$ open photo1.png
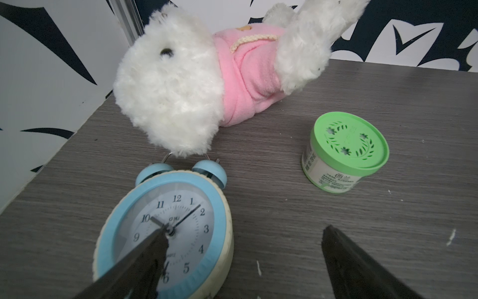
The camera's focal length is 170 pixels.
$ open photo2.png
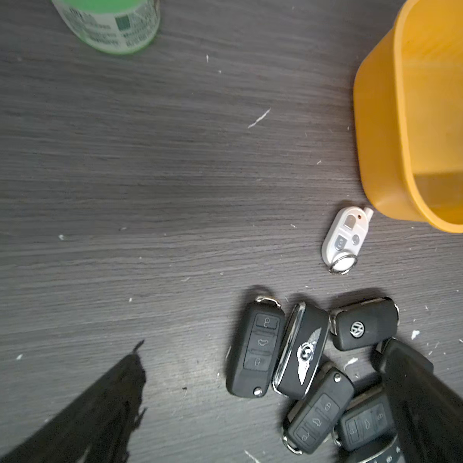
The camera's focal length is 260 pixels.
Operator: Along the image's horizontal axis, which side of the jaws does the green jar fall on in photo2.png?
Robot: left
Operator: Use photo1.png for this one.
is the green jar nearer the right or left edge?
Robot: right
